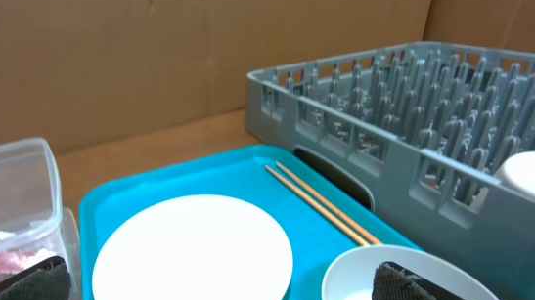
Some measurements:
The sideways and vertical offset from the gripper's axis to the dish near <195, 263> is 2.7 cm to the left and 15.7 cm down.
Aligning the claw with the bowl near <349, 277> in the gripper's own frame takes 10.8 cm to the right and 13.2 cm down.
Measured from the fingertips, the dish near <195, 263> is 23.2 cm away.
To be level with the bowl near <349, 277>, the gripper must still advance 12.6 cm.
